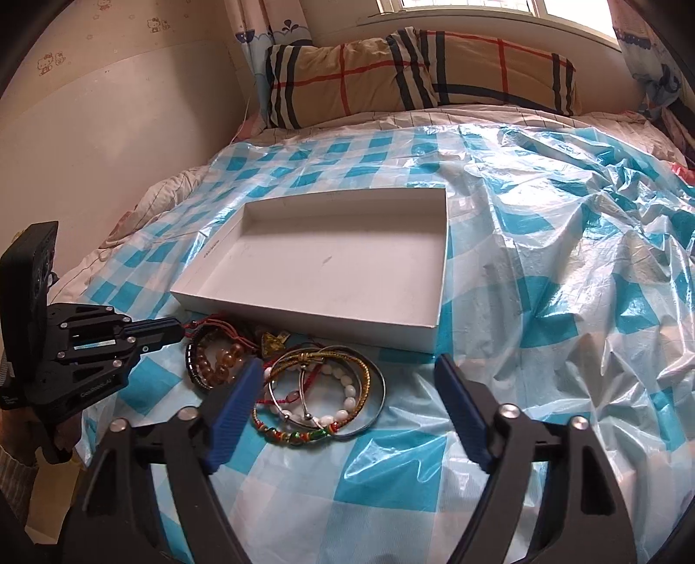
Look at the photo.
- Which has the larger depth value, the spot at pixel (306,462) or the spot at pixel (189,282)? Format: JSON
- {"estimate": "spot at pixel (189,282)"}
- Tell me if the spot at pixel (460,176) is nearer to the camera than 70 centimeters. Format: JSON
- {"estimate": true}
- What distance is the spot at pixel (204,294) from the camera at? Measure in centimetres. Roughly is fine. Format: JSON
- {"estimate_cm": 30}
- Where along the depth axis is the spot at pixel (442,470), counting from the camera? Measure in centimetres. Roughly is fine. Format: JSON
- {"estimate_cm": 12}
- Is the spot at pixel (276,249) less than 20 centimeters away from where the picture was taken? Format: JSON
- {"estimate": false}
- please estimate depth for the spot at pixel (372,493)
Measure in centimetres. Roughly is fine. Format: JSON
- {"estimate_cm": 11}
